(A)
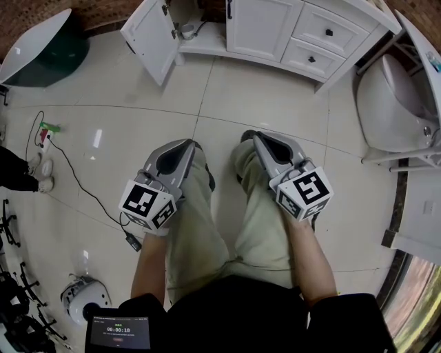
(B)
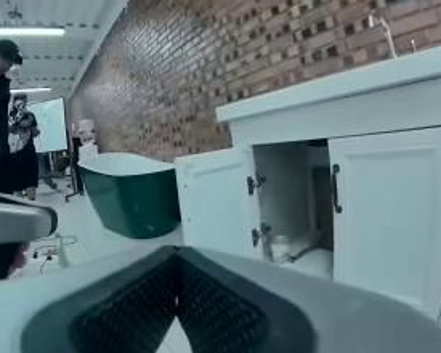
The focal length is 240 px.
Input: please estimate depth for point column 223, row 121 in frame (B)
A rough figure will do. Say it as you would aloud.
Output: Eighty-two centimetres
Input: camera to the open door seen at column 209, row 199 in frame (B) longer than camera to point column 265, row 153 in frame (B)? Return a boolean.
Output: False
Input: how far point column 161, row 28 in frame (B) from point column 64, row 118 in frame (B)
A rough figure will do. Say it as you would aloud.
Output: Two hundred fifty-nine centimetres
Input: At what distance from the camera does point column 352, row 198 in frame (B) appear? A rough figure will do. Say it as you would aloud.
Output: Sixty centimetres
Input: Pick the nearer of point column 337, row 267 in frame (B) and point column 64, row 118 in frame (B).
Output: Point column 337, row 267 in frame (B)
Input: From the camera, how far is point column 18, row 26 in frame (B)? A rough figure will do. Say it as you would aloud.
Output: Two hundred ten centimetres
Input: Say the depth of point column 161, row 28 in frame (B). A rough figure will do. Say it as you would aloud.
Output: One hundred eighty-three centimetres
